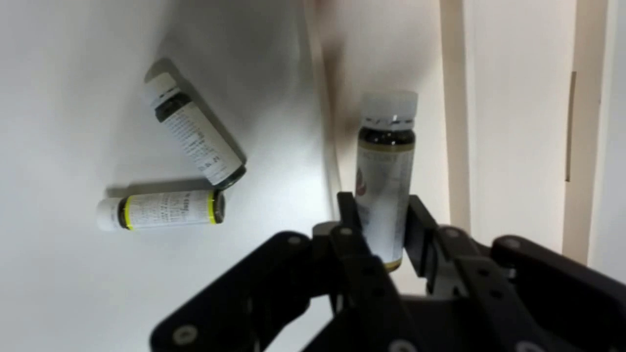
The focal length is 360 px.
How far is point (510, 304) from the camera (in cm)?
8.5
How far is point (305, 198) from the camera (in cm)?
26.0
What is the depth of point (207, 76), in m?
0.229
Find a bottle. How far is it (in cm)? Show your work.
Location: (385, 148)
Edge pixels: (356, 178), (410, 181)
Size in pixels = √((410 - 356)² + (181 - 178)²) = 54 px
Physical size ≈ 2.4 cm
Distance = focal length · physical size / size in pixels = 360 · 2.4 / 54 = 16.0 cm
